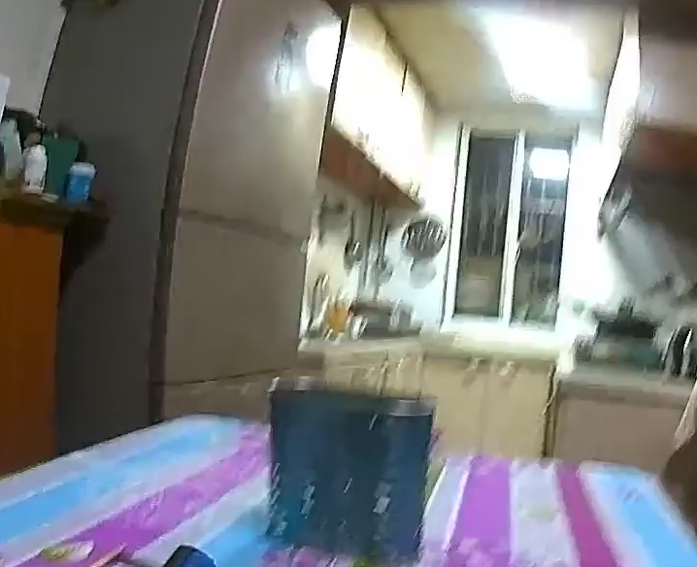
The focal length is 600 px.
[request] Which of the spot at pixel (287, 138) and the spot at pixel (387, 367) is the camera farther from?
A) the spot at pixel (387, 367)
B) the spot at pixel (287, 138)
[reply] A
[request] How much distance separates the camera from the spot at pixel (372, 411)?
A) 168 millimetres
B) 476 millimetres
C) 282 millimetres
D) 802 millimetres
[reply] B
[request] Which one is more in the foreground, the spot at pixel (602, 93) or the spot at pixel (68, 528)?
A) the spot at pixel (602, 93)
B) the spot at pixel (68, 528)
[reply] B
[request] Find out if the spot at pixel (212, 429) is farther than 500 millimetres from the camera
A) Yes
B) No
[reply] A
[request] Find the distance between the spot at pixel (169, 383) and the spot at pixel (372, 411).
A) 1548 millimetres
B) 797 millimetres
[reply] B
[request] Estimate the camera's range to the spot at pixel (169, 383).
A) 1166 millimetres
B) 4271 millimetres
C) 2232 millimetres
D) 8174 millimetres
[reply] A
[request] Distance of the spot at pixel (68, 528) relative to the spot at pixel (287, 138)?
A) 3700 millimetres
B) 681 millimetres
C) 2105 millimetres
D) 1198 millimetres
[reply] D
